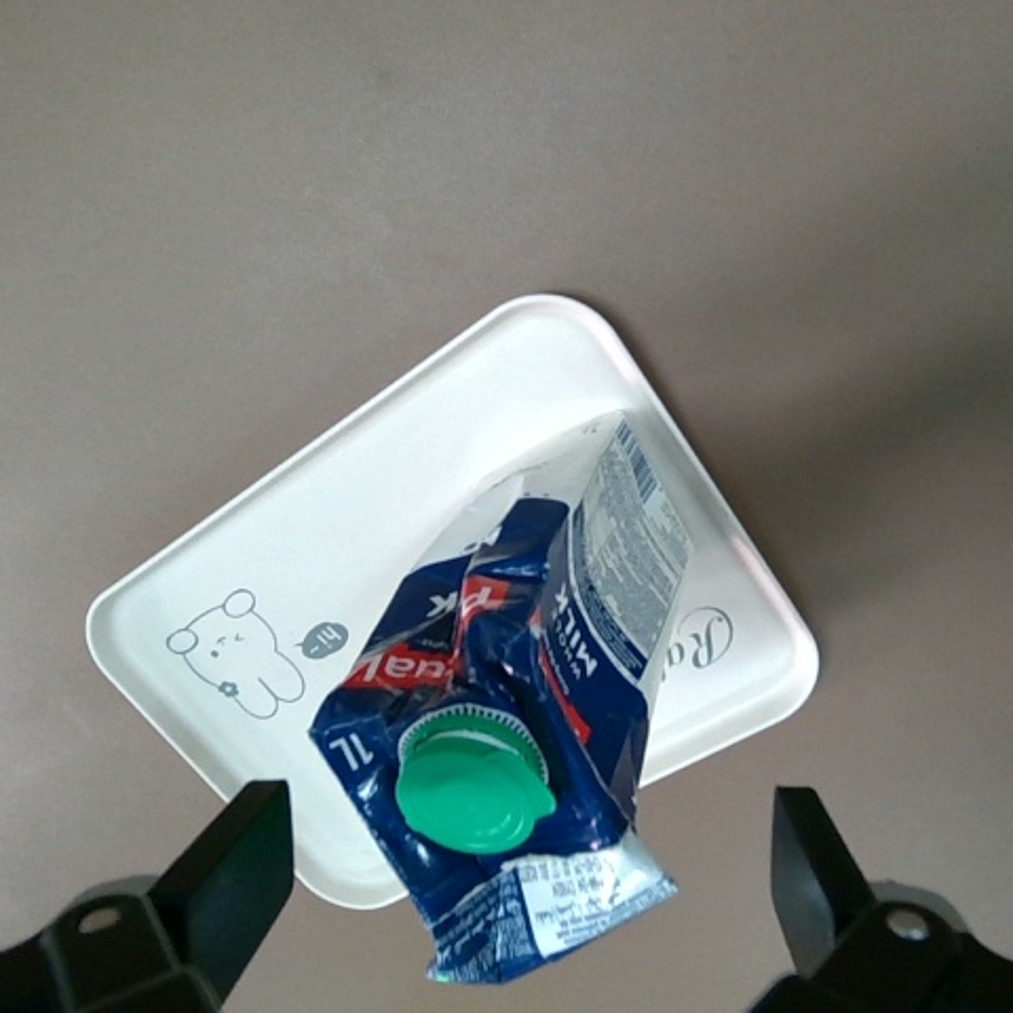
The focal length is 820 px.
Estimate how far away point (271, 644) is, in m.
0.396
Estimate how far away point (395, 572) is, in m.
0.375
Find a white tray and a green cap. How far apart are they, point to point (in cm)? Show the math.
White tray: at (323, 537), depth ≈ 37.2 cm
Green cap: at (473, 792), depth ≈ 16.6 cm
Difference in the image plane ≈ 10.9 cm
Depth difference = 37.2 − 16.6 = 20.6 cm
Straight-line distance = √(difference in the image plane² + depth difference²) = √(10.9² + 20.6²) = 23.3 cm
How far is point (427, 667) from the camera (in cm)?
18.7
